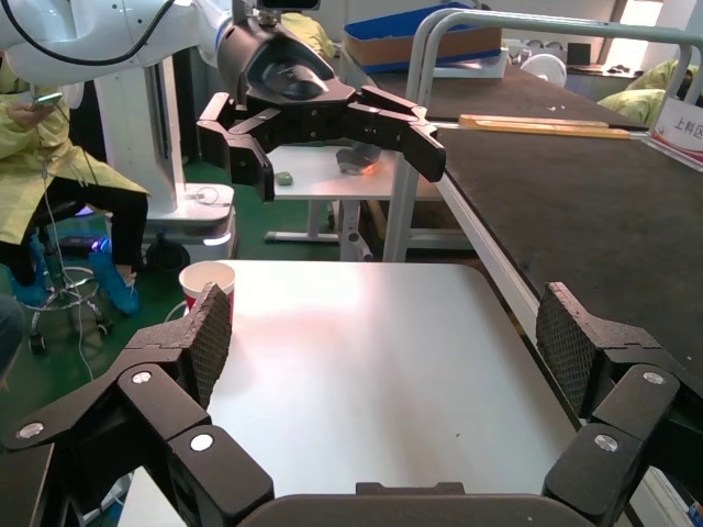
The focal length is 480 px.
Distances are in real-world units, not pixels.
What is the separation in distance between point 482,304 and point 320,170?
2.835 ft

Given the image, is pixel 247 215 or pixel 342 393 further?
pixel 247 215

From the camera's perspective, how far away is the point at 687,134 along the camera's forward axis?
103.9 cm

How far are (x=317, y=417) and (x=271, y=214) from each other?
8.245ft

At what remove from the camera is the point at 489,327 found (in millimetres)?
852

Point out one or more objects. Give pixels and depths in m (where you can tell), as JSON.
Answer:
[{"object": "paper cup", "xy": [207, 276]}, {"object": "seated person", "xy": [1, 143], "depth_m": 1.595}]

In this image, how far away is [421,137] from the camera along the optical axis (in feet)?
0.990

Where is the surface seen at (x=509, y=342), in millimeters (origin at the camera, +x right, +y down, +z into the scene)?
(271, 135, 823)

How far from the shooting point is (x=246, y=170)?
27.1cm

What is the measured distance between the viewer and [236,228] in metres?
2.935

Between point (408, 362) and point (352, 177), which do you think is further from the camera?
point (352, 177)

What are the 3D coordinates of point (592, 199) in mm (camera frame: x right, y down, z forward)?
(401, -107, 796)

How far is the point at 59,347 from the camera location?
1904 millimetres

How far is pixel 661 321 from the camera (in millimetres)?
516

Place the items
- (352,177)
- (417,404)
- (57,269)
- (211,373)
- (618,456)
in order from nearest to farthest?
(618,456)
(211,373)
(417,404)
(352,177)
(57,269)

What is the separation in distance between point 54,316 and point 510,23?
2.064m

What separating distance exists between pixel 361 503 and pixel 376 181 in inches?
59.60

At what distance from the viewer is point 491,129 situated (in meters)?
1.133
